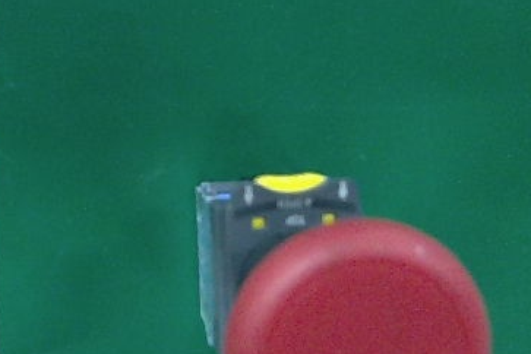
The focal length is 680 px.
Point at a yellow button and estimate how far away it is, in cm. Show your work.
Location: (277, 183)
Endpoints: (259, 184), (325, 181)
Apparent size = sqrt((325 - 259)^2 + (184 - 181)^2) = 66 px
Physical size: about 1.5 cm
Distance = focal length * physical size / apparent size = 680 * 1.5 / 66 = 15.5 cm
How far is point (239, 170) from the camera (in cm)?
16.2
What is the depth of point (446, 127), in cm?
16.4
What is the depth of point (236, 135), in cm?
16.1
